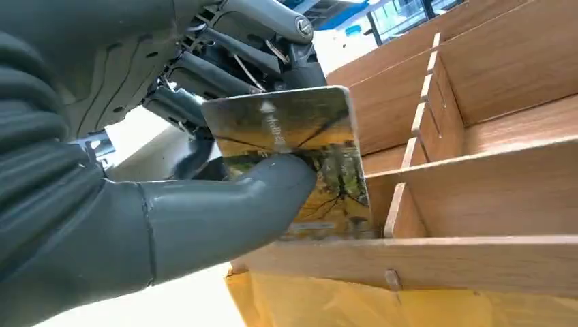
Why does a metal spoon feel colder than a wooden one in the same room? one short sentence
Metal conducts heat away from your hand faster than wood does.

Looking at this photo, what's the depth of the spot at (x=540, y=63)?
About 140 mm

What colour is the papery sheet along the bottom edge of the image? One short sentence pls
It's a yellow-orange colour.

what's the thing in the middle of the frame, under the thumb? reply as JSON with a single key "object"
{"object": "card with a picture on it"}

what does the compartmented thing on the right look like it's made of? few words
Wood, likely thin boards

